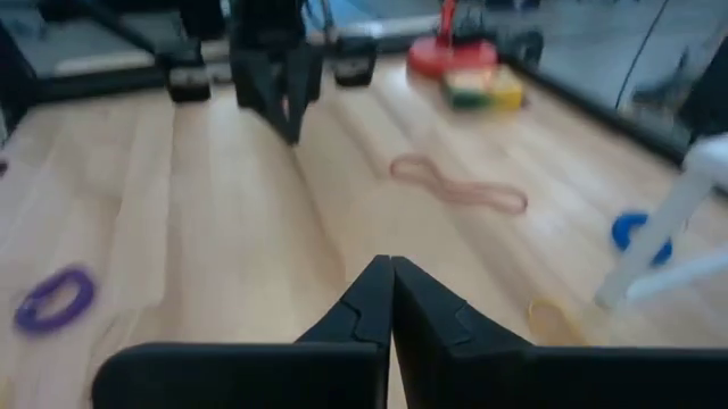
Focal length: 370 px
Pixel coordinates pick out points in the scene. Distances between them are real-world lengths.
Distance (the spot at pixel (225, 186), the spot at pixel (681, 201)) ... 370 mm
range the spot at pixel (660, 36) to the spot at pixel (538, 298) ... 4045 mm
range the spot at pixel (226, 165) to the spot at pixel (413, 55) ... 362 mm
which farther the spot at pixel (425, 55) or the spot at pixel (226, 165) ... the spot at pixel (425, 55)
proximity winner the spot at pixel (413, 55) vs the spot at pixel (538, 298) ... the spot at pixel (538, 298)
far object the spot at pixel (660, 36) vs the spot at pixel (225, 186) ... the spot at pixel (660, 36)
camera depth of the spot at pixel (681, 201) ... 203 mm
